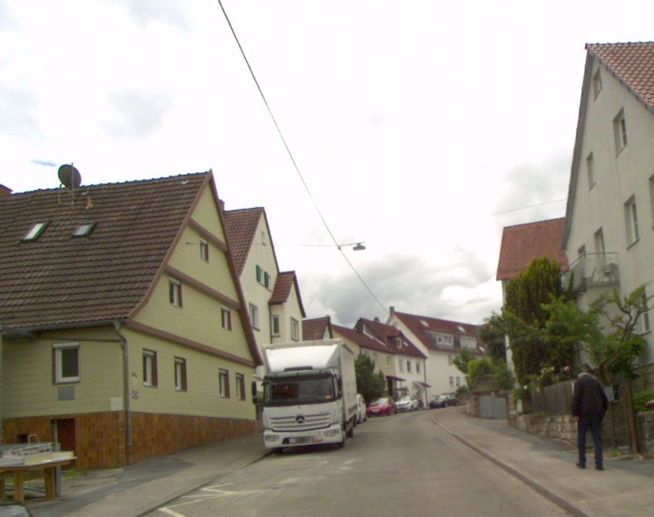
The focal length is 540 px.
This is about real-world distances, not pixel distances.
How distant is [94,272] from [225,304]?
4933 millimetres

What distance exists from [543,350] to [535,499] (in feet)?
33.6

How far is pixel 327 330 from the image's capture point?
45.3 m

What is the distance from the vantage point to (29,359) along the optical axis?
17458mm

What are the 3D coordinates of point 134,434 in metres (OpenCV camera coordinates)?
(-5.51, 5.15, 16.51)

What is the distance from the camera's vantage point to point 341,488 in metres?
9.57

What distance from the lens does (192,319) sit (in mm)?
20922

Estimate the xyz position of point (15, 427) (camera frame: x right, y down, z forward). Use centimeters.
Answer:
(-875, 495, 1686)

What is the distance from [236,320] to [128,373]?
25.9ft

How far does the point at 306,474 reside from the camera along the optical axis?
38.7 feet

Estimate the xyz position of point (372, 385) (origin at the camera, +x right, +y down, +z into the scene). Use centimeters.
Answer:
(395, 1049, 4536)

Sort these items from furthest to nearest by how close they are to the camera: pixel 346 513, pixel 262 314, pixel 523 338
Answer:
pixel 262 314 → pixel 523 338 → pixel 346 513

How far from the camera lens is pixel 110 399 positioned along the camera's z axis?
16420 millimetres

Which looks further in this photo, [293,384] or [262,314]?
[262,314]

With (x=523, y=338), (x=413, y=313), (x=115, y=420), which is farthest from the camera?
(x=413, y=313)

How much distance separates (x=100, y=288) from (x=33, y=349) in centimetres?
301

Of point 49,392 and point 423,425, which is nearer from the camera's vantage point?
point 49,392

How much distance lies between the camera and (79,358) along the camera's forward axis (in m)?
21.2

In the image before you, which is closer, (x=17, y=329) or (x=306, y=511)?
(x=306, y=511)

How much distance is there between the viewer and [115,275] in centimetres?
1911

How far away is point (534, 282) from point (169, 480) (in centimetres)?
1222

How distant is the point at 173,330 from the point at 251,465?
6.47m

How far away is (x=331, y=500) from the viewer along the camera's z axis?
27.9 ft
